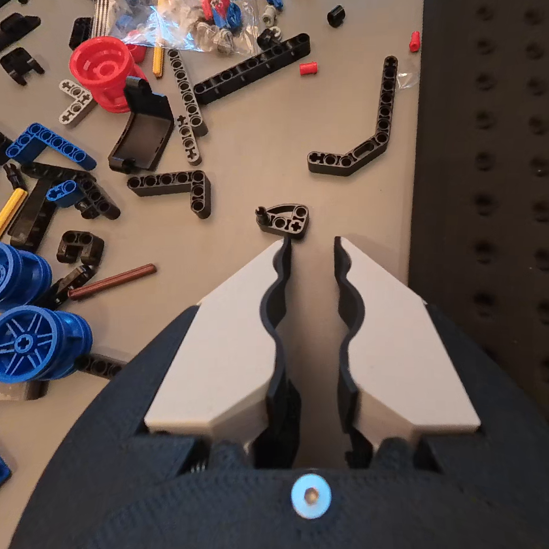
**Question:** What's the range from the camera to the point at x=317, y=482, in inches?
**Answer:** 2.0 inches.

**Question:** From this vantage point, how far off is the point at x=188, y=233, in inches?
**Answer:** 6.5 inches.

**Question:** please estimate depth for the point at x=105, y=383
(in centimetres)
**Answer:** 15.3 centimetres.

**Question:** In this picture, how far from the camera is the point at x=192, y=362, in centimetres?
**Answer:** 7.9 centimetres.

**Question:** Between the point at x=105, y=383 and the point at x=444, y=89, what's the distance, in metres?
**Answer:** 0.210 metres.

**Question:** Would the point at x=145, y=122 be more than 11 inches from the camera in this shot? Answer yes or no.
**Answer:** No.

